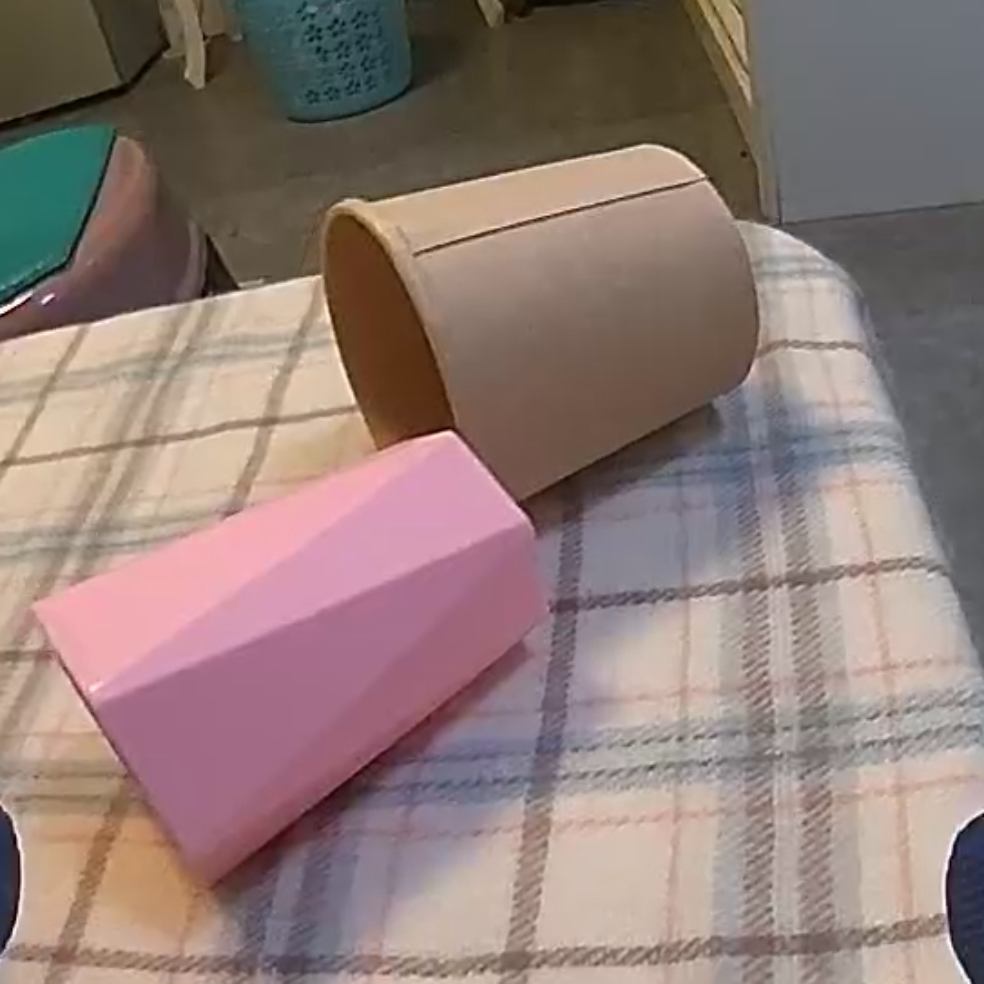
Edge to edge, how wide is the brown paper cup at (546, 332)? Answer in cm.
7.4 cm
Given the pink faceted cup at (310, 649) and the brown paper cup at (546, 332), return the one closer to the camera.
the pink faceted cup
